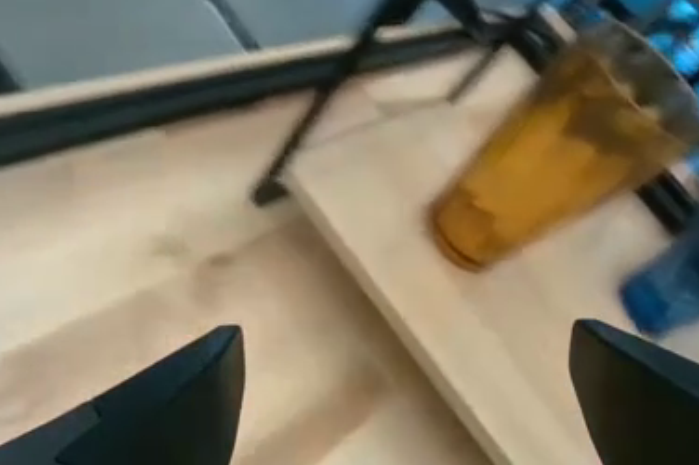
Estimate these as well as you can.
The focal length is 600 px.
Q1. The amber tumbler: nearer than 10 centimetres to the end effector's fingertips? True or false?
A1. false

